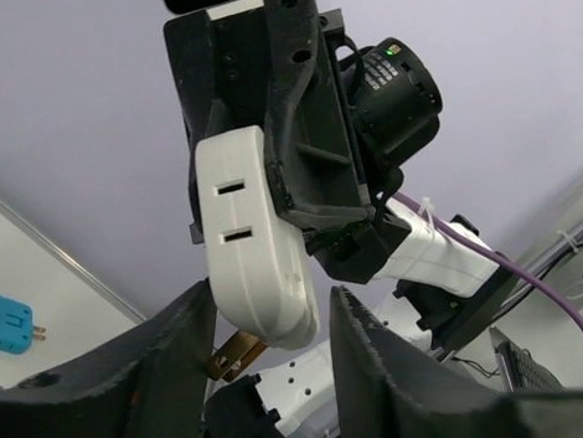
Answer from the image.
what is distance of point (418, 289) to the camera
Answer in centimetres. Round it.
52cm
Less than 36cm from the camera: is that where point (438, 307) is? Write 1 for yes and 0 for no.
0
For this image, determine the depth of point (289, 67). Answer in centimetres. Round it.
18cm
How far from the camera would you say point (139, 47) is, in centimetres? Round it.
69cm
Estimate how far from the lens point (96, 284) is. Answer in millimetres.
733mm
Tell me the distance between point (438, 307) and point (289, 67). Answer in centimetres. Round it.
39cm
